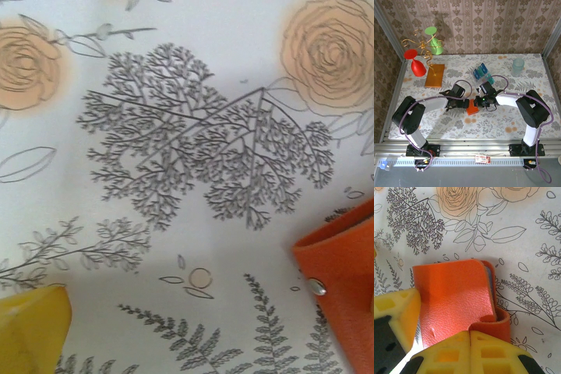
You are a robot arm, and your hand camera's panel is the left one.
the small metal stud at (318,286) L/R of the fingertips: Right
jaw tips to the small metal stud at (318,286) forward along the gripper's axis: 0.006 meters
